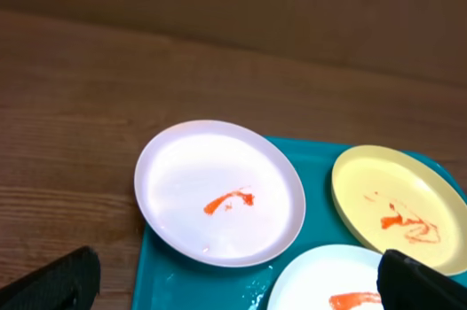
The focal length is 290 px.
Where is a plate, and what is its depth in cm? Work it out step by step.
Location: (221, 196)
Opposite edges: (141, 154), (298, 232)
Apparent size = √((298 − 141)² + (232 − 154)²) = 175 px
Physical size ≈ 18.1 cm
Depth = focal length × physical size ÷ apparent size = 290 × 18.1 ÷ 175 = 30.0 cm
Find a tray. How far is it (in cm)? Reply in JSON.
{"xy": [187, 289], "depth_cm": 25.6}
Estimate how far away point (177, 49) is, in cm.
53.1
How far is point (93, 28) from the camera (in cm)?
52.3
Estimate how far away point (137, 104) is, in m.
0.409
